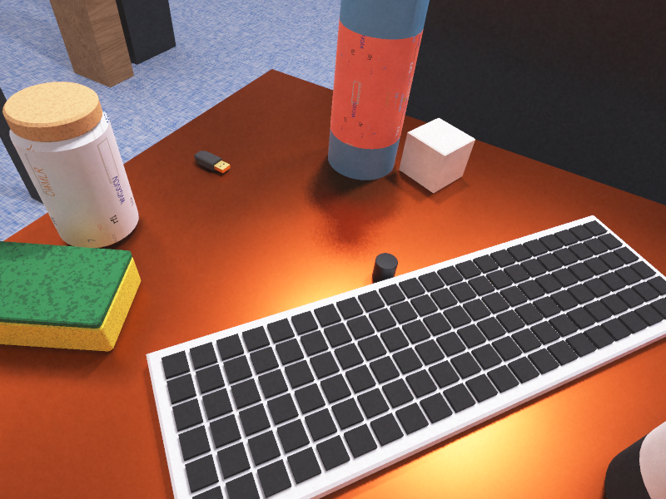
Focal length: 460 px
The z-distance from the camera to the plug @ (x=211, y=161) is 480 millimetres.
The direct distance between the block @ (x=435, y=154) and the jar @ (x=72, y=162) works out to 320 millimetres.
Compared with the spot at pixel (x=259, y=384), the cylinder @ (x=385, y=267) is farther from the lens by 72 millimetres.
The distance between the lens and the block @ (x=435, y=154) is 461 millimetres.
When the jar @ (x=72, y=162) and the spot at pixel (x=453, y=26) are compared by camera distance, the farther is the spot at pixel (x=453, y=26).
